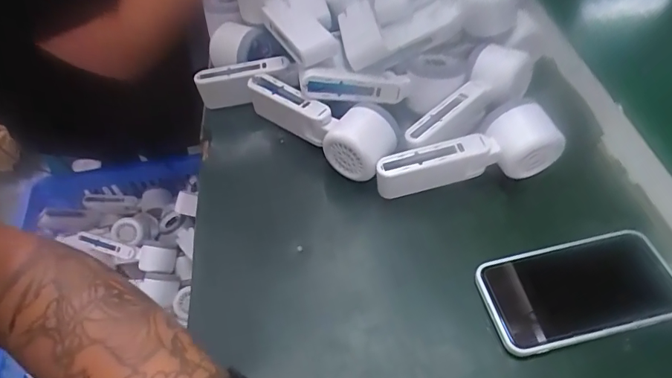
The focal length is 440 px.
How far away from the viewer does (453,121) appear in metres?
0.41

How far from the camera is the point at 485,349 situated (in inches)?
12.69

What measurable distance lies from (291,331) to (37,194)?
732 mm

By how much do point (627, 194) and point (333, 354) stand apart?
0.29 m

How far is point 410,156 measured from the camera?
1.267 feet

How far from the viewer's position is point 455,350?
322 mm

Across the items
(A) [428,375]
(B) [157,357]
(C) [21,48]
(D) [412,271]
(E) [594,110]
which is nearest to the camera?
(B) [157,357]

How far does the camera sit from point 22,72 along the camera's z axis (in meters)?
0.60

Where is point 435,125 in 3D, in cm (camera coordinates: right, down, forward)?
(9.1, -5.8, 40.3)

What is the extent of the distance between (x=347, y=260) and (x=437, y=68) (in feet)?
0.69

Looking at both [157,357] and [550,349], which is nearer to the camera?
[157,357]

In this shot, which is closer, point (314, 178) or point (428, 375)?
point (428, 375)

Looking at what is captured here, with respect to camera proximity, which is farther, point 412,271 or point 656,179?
point 656,179

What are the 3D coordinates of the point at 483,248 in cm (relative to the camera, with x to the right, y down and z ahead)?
(12.2, 4.9, 36.3)

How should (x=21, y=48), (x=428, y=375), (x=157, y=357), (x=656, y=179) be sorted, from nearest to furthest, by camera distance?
(x=157, y=357), (x=428, y=375), (x=656, y=179), (x=21, y=48)

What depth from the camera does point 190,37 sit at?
0.45 m

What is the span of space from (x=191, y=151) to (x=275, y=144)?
1.404 ft

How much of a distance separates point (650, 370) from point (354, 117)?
0.972 feet

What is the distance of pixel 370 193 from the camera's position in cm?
41.1

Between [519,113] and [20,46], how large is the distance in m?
0.59

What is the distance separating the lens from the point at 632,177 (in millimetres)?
402

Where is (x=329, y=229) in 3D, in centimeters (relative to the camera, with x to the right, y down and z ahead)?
(-0.6, 3.6, 38.9)

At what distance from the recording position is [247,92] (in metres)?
0.45
